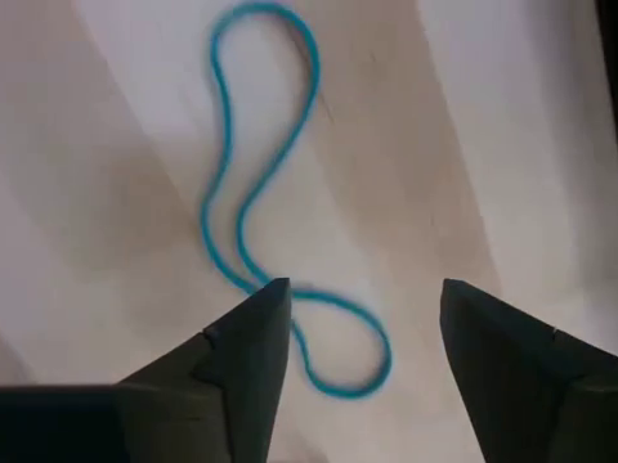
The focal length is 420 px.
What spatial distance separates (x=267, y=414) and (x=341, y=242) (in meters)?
0.069

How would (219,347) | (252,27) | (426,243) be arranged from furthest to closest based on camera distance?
(426,243) → (252,27) → (219,347)

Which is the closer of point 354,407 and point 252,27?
point 252,27

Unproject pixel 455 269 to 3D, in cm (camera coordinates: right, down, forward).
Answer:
(5.2, 1.4, 14.6)

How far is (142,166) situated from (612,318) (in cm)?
18.0

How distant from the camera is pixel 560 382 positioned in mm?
58

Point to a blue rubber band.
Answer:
(233, 193)

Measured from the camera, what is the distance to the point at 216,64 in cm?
12.1

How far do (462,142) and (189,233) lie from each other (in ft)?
0.303

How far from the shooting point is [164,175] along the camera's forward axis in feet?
0.427

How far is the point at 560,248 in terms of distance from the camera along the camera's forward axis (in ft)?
0.479

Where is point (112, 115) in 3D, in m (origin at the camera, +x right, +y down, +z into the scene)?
(-0.057, -0.034, 0.124)

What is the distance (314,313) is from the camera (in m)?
0.148

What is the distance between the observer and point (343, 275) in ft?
0.472

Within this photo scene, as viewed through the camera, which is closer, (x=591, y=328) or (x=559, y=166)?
(x=559, y=166)

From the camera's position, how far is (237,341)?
72 millimetres

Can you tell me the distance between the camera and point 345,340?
0.152 m

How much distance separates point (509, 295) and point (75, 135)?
15.3cm
